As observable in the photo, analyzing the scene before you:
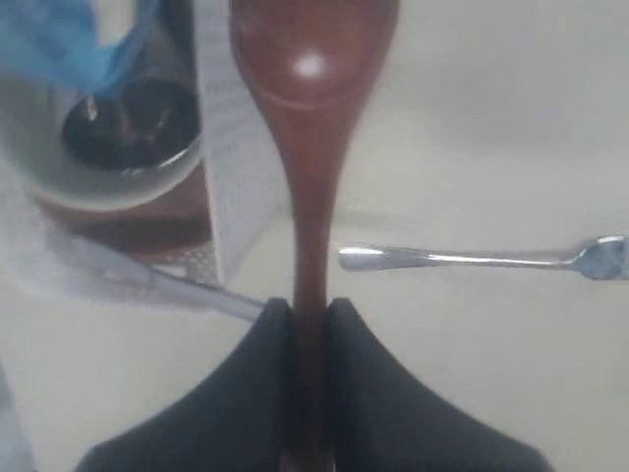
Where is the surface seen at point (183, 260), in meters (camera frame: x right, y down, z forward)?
(-0.082, 0.029, 0.307)

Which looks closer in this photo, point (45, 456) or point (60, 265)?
point (60, 265)

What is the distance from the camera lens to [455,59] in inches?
10.37

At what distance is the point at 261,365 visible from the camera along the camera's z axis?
0.272 feet

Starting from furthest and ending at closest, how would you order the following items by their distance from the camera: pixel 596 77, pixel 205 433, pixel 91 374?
1. pixel 91 374
2. pixel 596 77
3. pixel 205 433

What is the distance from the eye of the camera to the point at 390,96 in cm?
28.1

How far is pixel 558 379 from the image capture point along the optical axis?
0.303m

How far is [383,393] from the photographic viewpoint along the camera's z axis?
0.074 meters

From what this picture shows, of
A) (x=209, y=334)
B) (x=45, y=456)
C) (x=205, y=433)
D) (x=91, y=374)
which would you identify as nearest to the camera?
(x=205, y=433)

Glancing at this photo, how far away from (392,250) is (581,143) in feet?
0.399

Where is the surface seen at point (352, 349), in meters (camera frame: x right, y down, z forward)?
(0.007, 0.025, 0.089)

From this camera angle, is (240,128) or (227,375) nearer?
(227,375)

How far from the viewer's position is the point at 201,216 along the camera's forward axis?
0.292 m

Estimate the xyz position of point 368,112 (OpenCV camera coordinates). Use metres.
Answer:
(0.033, -0.061, 0.289)

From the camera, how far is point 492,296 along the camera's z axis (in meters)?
0.300

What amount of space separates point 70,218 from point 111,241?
0.030 metres

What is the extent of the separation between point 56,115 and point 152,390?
284mm

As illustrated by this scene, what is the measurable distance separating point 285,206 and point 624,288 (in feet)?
0.680

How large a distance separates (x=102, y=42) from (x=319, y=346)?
14.2cm

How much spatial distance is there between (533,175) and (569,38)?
0.232ft

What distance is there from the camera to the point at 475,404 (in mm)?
331

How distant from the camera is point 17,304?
19.10 inches

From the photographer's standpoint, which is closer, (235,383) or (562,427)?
(235,383)
